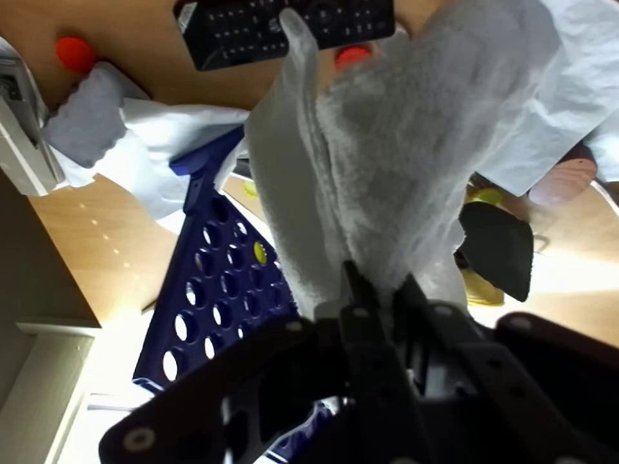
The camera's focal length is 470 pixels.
> Estimate the distance from the camera to the blue game grid at column 212, row 280. In cm, please.
It's roughly 40.2 cm from the lens.
> Work out how far point column 493, row 281 is from the camera's viewpoint. In cm, please.
About 47.1 cm from the camera.
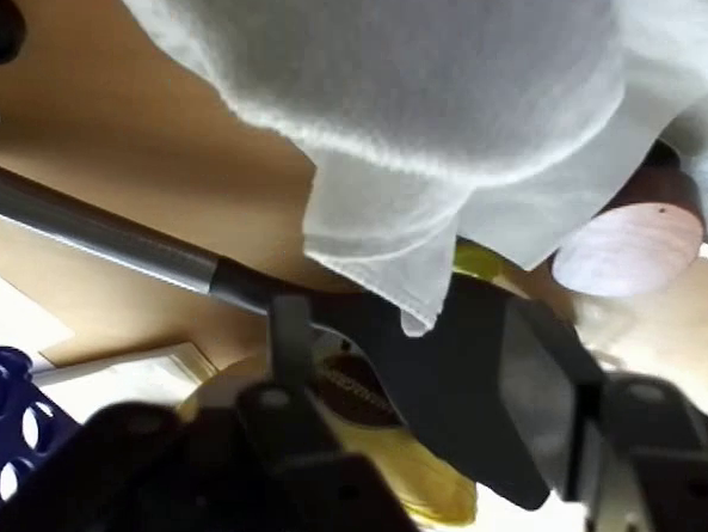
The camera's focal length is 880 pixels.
> Estimate the distance from the camera to the black spatula at column 462, row 374. In cm, please.
It's roughly 39.3 cm from the lens.
> Work out how far point column 31, row 202 is from the camera's viewpoint. In cm, please.
About 35.6 cm from the camera.
